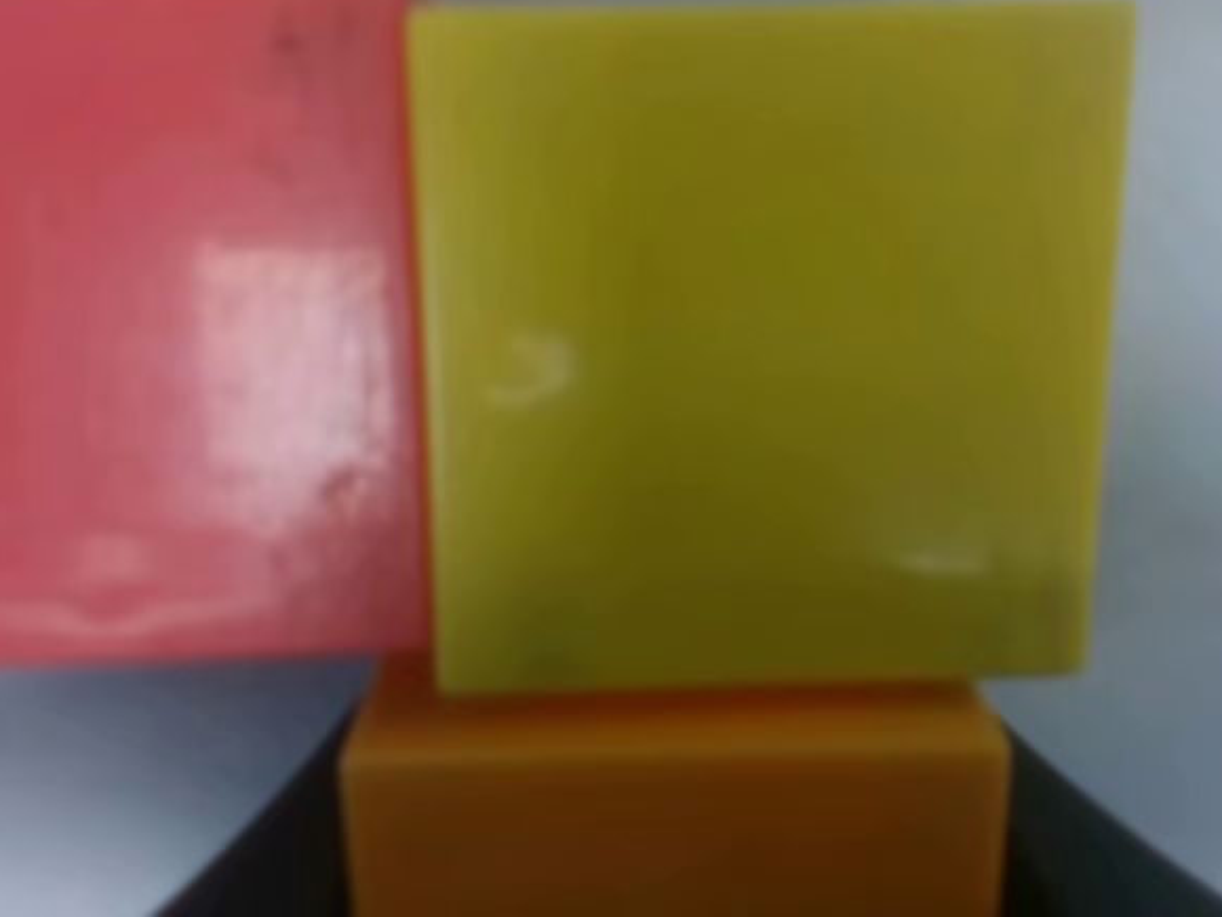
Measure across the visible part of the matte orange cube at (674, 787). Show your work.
Physical size: about 4.3 cm
Opposite edges: (344, 787), (1006, 787)
Size in the image = 1006 - 344 = 662 px
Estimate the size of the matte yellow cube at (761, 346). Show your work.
Physical size: about 4.2 cm
Opposite edges: (427, 350), (1107, 343)
Size in the image = sqrt((1107 - 427)^2 + (350 - 343)^2) = 680 px
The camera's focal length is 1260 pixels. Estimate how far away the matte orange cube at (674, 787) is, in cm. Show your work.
Depth = focal length * physical size / size in the image = 1260 * 4.3 / 662 = 8.2 cm
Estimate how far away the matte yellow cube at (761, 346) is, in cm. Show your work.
Depth = focal length * physical size / size in the image = 1260 * 4.2 / 680 = 7.8 cm
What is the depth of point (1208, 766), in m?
0.098
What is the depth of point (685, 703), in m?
0.086
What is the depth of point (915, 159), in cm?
7.6
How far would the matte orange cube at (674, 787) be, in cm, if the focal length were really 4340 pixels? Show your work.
Depth = focal length * physical size / size in the image = 4340 * 4.3 / 662 = 28.2 cm
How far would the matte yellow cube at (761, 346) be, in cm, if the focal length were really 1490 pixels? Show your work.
Depth = focal length * physical size / size in the image = 1490 * 4.2 / 680 = 9.2 cm
